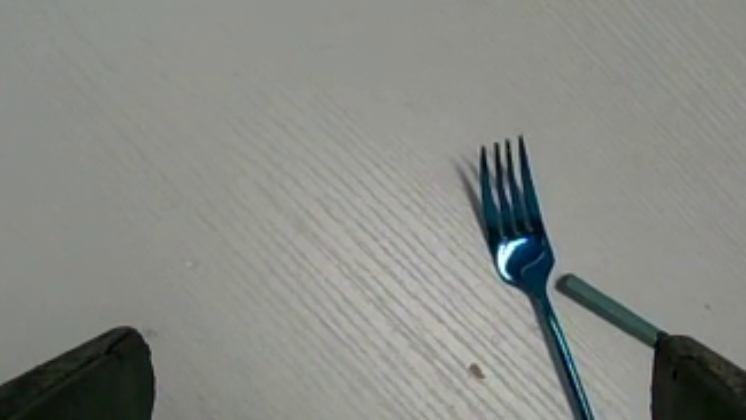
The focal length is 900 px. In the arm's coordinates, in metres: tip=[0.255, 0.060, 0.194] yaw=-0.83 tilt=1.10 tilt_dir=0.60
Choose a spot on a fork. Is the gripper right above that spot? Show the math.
Fork: pixel (574, 402)
Spot straight below the gripper: (281, 391)
Offset right in the image ≈ 0.111 m
Offset up in the image ≈ -0.003 m
Image right, in the arm's axes = (cos(yaw), sin(yaw)) = (cos(-0.83), sin(-0.83)) = (0.675, -0.738)
Image up, in the arm's axes = (-sin(yaw), cos(yaw)) = (0.738, 0.675)
Move = offset right × image right + offset up × image up = 0.111 × (0.675, -0.738) + (-0.003) × (0.738, 0.675) = (0.073, -0.084) m
New position = tip + move = (0.255, 0.060) + (0.073, -0.084) = (0.328, -0.024) m
Distance to move = √(0.073² + (-0.084)²) = 0.111 m
Lined up (within 0.02 m)? 0.111 ≥ 0.02, so no
